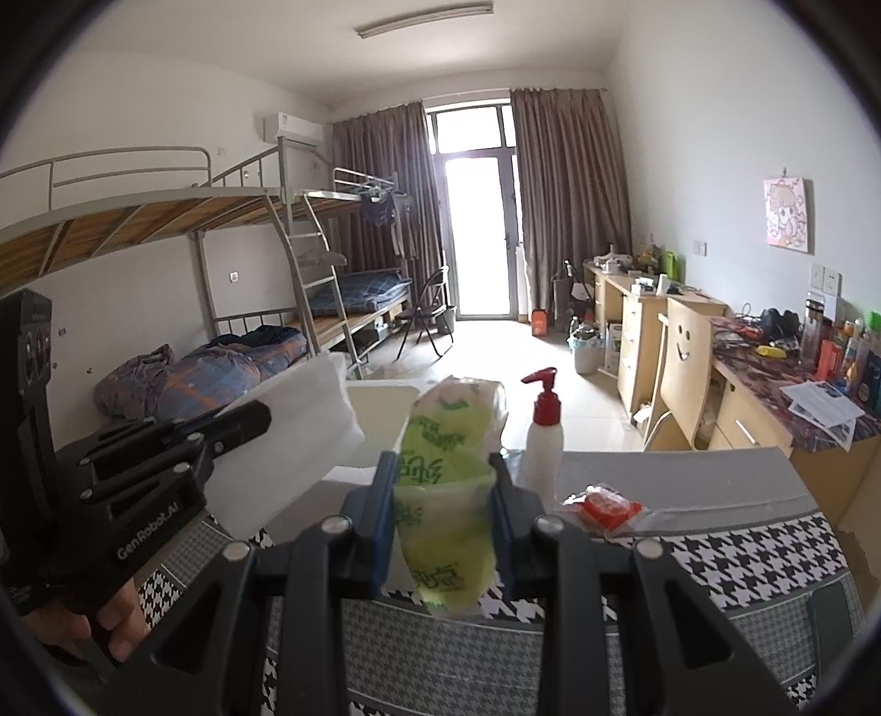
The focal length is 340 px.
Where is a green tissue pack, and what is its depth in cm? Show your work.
Pixel: (446, 496)
Endpoints: (392, 491), (492, 499)
Size in the image = √((492 − 392)² + (499 − 491)²) = 100 px
Physical size ≈ 2.9 cm
Depth = focal length × physical size / size in the image = 340 × 2.9 / 100 = 9.9 cm
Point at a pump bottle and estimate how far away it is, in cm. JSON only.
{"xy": [544, 435], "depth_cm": 30.2}
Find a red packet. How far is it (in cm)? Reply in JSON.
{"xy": [606, 507], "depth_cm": 34.1}
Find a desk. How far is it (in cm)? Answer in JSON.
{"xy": [716, 479], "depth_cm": 35.3}
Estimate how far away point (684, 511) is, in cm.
32.3
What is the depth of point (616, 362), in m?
2.28
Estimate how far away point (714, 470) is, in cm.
37.0
